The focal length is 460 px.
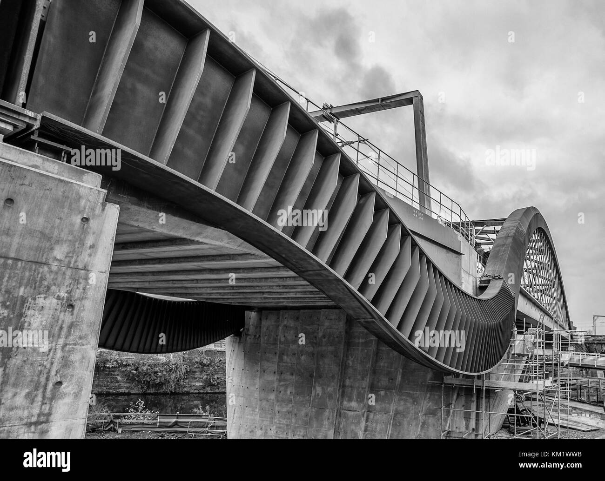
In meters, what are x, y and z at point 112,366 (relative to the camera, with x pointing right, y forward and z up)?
(-14.11, 33.88, -9.38)

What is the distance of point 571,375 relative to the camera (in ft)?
117

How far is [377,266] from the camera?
391 inches

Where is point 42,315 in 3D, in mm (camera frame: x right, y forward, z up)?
(-1994, 3486, -574)

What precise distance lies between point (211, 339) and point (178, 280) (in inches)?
273

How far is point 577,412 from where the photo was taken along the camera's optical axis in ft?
84.3

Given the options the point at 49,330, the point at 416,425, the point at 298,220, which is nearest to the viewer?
the point at 49,330

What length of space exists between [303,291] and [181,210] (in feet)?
22.7

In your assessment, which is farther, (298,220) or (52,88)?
(298,220)

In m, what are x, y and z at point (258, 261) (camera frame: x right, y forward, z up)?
(-0.92, 9.50, -0.45)

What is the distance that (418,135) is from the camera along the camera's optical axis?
2186cm

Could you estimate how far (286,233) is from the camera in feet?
25.7

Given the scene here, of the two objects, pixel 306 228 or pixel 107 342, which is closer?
pixel 306 228

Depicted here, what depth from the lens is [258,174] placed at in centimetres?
688

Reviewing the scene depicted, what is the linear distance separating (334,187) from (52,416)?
5816 millimetres

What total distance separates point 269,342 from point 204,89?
13157 millimetres

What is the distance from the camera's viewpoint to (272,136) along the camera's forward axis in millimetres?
7062

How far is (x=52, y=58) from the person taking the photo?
4.54 m

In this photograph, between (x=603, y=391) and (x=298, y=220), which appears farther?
(x=603, y=391)

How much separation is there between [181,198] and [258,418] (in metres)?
13.7

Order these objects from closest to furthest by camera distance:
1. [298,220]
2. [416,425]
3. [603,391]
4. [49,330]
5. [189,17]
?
[49,330]
[189,17]
[298,220]
[416,425]
[603,391]

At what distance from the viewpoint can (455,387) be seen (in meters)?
15.3

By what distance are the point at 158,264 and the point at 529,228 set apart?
71.0 ft
